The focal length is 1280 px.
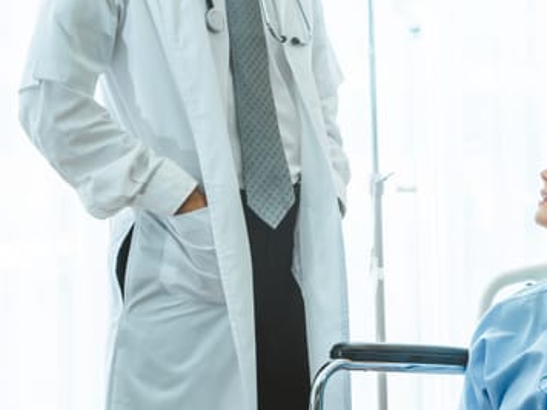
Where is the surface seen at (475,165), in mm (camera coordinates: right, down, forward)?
(544, -107, 3409)

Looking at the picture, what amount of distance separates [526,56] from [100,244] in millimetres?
1307

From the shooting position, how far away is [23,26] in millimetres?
2861

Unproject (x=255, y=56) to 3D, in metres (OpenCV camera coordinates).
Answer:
(-0.03, -0.23, 1.97)

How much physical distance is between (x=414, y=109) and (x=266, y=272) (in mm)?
1455

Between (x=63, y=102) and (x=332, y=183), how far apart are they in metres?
0.44

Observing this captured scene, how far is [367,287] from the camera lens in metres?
3.20

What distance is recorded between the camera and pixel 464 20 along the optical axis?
3.42m

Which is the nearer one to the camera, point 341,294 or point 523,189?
point 341,294

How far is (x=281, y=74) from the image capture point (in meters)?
2.05

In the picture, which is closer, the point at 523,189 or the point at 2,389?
the point at 2,389

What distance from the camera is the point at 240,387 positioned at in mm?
1891

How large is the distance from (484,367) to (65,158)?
0.70 metres

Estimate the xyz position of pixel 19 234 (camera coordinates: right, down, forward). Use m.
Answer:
(-0.55, 0.06, 2.87)

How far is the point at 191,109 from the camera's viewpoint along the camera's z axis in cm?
188

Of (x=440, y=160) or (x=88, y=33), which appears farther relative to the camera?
(x=440, y=160)

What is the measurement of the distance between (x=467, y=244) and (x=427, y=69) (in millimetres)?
482

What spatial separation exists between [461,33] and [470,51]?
7cm

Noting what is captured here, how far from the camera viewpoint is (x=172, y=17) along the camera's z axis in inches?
74.7

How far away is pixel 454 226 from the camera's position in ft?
11.0

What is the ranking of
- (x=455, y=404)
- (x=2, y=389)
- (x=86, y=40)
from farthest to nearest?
(x=455, y=404)
(x=2, y=389)
(x=86, y=40)

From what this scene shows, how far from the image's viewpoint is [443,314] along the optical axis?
3.33 metres

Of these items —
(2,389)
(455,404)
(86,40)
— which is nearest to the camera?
(86,40)
